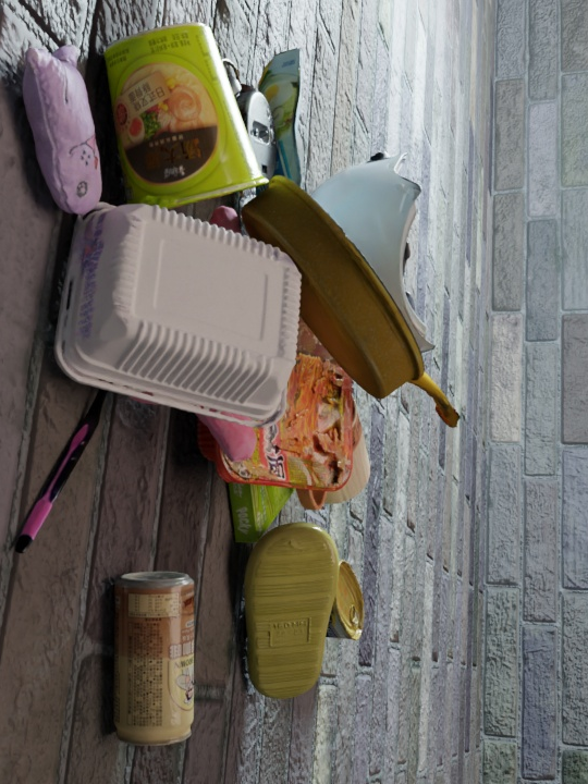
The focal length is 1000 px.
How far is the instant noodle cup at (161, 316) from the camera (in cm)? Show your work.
Edge pixels: (63, 282), (297, 341)
Actual span ≈ 16.5 cm
Span in the image = √((297 - 63)² + (341 - 282)²) = 241 px
Depth = focal length × actual span / span in the image = 1000 × 16.5 / 241 = 68.5 cm
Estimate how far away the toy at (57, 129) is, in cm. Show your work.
Edge pixels: (44, 49), (78, 215)
Actual span ≈ 10.9 cm
Span in the image = √((78 - 44)² + (215 - 49)²) = 169 px
Depth = focal length × actual span / span in the image = 1000 × 10.9 / 169 = 64.5 cm
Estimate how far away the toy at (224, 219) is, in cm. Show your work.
Edge pixels: (239, 218), (221, 453)
Actual span ≈ 18.1 cm
Span in the image = √((239 - 221)² + (453 - 218)²) = 236 px
Depth = focal length × actual span / span in the image = 1000 × 18.1 / 236 = 76.7 cm
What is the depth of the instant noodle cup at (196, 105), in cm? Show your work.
Edge pixels: (158, 28), (200, 201)
Actual span ≈ 13.1 cm
Span in the image = √((200 - 158)² + (201 - 28)²) = 178 px
Depth = focal length × actual span / span in the image = 1000 × 13.1 / 178 = 73.6 cm
